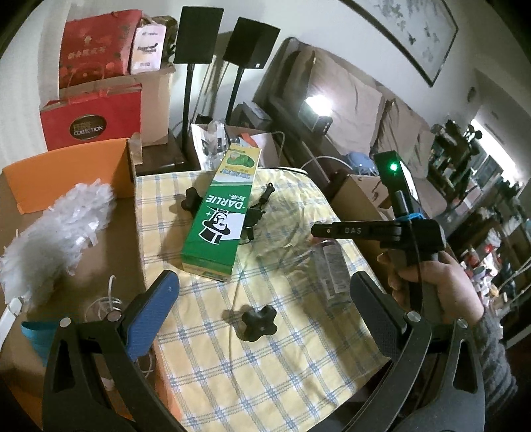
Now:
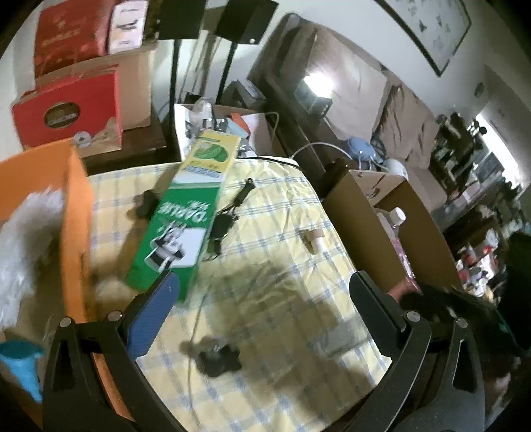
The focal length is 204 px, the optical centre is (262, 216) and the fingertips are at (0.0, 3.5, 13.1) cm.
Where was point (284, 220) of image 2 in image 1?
[300, 215]
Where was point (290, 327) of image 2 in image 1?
[313, 299]
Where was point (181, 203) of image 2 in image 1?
[223, 196]
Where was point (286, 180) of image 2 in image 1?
[299, 186]
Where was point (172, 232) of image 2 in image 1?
[219, 215]
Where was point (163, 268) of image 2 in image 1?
[214, 241]
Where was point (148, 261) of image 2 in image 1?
[202, 236]
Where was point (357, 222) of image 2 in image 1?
[361, 218]
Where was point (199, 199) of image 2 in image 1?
[236, 193]
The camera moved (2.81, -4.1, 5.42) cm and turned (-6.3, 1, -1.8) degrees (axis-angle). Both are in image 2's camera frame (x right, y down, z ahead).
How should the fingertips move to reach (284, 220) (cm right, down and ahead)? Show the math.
Match in image 1: (300, 215)
Lens distortion: small
With the camera's turn undone = (300, 215) rotated by (6.3, -1, 1.8) degrees = (297, 194)
Shift in y = 194 - 220 = -26 px
Pixels from centre = 194 - 216 = -22 px
Depth = (focal length × move down - pixels from centre × move ahead) / shift = (204 × (-4.1) - (-22) × 5.42) / (-26) = (-836.4 - (-119.24)) / (-26) = -717.16 / (-26) = 27.6 cm
Right of the camera = (x - centre x) × depth / focal length = (284 - 262) × 27.6 / 204 = 3.0 cm
Down from the camera = (y - centre y) × depth / focal length = (220 - 216) × 27.6 / 204 = 0.5 cm
From the fingertips = (right, down, depth) - fingertips = (3.0, 0.5, 27.6) - (0.0, 3.5, 13.1) = (3.0, -3.0, 14.5) cm
Between the fingers? no
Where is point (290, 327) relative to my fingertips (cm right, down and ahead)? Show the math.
Match in image 1: (313, 299)
Lens distortion: too large to triangulate
Estimated depth ≈ 19.9 cm
Right of the camera ≈ 3.2 cm
Down from the camera ≈ 12.3 cm
From the fingertips = (right, down, depth) - fingertips = (3.2, 12.3, 19.9) - (0.0, 3.5, 13.1) = (3.2, 8.8, 6.8) cm
Between the fingers? no
